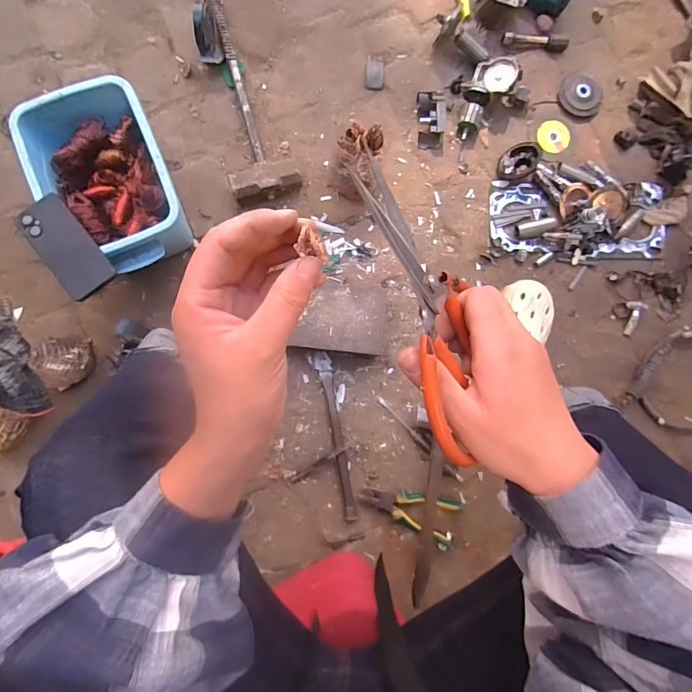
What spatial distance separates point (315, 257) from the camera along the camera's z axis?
9.07 inches

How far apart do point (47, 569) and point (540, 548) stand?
30.3 cm

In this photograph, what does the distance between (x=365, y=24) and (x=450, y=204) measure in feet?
1.255

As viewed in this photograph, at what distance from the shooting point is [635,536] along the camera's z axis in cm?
23.9

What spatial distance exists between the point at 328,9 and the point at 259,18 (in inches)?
5.30

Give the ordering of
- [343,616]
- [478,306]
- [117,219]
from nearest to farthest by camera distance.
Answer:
1. [478,306]
2. [343,616]
3. [117,219]

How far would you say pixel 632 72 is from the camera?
2.566 feet

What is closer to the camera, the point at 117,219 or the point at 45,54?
the point at 117,219

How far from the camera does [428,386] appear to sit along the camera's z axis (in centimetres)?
23.6

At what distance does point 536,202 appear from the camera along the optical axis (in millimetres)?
782

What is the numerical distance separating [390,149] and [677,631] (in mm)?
777

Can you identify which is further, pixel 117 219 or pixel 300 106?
pixel 300 106

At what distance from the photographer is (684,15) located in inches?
30.57

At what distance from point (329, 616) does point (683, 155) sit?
96.2 cm

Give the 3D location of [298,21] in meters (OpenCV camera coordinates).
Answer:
(-0.092, -0.626, 0.798)

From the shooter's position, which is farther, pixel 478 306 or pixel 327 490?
pixel 327 490

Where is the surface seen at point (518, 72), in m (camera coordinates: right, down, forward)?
(0.304, -0.483, 0.730)

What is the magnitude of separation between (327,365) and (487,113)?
0.572m

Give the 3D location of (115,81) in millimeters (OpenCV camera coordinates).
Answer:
(-353, -405, 635)

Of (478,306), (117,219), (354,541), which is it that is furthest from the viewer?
(354,541)

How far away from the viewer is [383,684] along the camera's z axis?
43.9 centimetres

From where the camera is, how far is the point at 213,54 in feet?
2.476

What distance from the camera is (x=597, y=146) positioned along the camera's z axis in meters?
0.792
